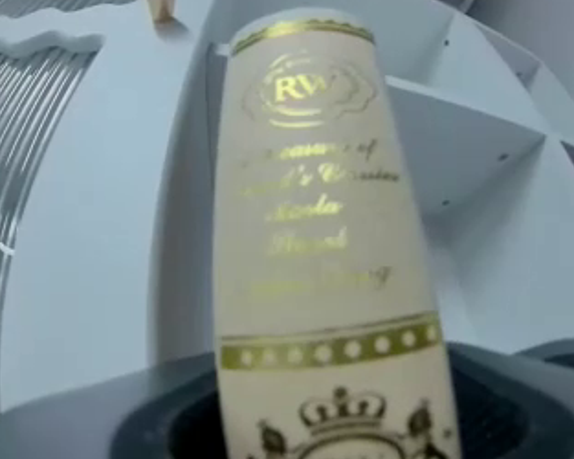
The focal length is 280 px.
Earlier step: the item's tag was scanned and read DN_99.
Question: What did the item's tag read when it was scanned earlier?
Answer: DN_99

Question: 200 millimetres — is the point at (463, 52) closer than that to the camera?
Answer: Nope.

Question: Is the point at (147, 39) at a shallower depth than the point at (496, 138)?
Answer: Yep.

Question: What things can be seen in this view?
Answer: Pale item with gold print, white shelving, metal rods, dark gripper parts

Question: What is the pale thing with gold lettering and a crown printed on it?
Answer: A printed package or tube

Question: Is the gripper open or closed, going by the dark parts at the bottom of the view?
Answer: Open, around the pale item

